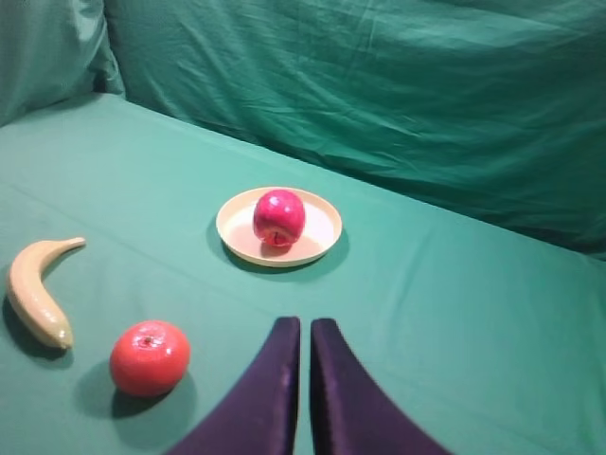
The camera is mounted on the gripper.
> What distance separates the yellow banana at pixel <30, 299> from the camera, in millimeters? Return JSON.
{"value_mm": 496}
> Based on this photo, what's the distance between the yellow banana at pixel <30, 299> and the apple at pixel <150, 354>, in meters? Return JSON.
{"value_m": 0.163}
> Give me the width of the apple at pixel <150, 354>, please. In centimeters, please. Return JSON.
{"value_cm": 7.1}
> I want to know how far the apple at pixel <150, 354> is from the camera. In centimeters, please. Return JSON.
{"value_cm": 43.4}
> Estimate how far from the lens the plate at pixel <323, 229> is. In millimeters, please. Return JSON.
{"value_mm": 700}
